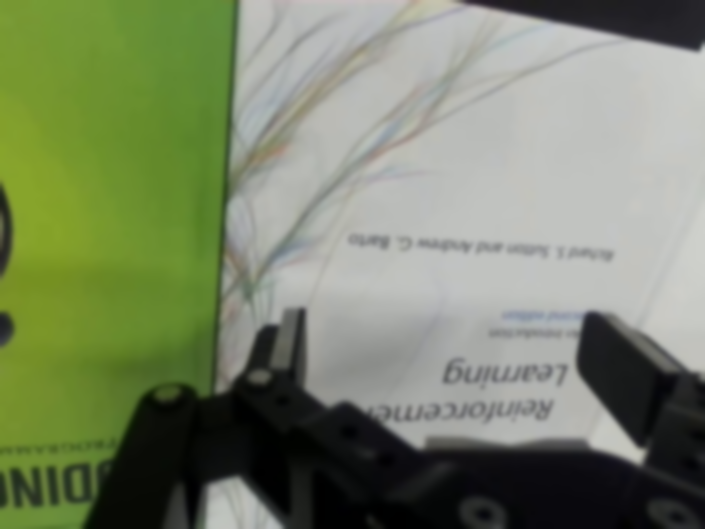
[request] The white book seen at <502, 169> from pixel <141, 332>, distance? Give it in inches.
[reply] About 5.1 in.
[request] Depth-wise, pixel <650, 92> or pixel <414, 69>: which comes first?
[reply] Pixel <414, 69>.
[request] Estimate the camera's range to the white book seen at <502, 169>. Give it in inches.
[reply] About 6.8 in.
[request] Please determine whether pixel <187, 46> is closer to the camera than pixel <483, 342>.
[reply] Yes.
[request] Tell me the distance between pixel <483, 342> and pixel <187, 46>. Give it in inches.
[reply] About 5.9 in.
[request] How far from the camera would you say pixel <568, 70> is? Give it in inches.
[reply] About 6.4 in.
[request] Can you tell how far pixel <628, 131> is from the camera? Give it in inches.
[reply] About 7.0 in.
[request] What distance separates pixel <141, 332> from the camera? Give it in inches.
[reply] About 6.1 in.
